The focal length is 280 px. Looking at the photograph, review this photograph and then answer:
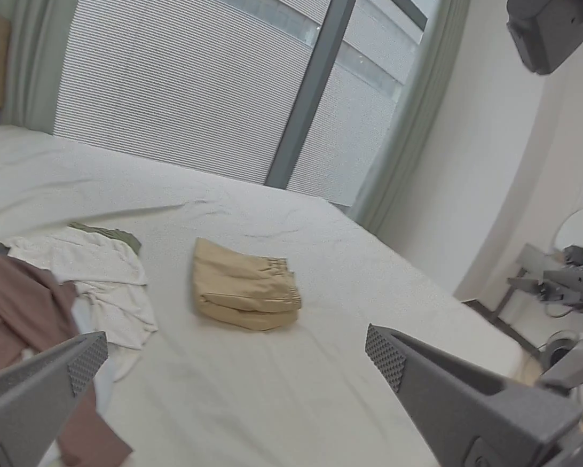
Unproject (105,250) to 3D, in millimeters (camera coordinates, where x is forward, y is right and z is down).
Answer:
(452, -350, 41)

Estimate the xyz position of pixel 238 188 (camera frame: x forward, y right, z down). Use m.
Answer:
(1.381, -0.265, -0.230)

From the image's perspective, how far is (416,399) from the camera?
0.071 meters

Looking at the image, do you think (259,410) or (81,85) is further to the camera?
(81,85)

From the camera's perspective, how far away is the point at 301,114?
1628 millimetres

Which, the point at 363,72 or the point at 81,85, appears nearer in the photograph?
the point at 81,85

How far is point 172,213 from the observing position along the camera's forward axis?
0.806m

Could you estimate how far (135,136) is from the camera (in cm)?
122.6

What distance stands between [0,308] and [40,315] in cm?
5.7

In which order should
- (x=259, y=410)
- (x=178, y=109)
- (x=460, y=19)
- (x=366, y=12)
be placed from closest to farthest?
(x=259, y=410) < (x=178, y=109) < (x=366, y=12) < (x=460, y=19)

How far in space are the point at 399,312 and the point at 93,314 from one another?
32.77 inches

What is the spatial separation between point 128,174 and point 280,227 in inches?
24.99

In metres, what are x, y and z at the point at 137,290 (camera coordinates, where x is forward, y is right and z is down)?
(0.436, -0.265, 0.108)

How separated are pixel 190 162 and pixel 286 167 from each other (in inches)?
23.74

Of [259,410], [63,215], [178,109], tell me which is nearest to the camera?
[259,410]

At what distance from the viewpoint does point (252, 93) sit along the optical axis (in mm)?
1484

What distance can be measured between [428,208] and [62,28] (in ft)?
8.426

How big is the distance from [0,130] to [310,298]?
1.338m

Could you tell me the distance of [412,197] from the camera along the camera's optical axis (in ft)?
7.343

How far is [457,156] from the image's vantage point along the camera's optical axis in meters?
1.982

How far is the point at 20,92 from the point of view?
0.709m

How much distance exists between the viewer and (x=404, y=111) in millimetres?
1883

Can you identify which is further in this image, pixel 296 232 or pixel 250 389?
pixel 296 232
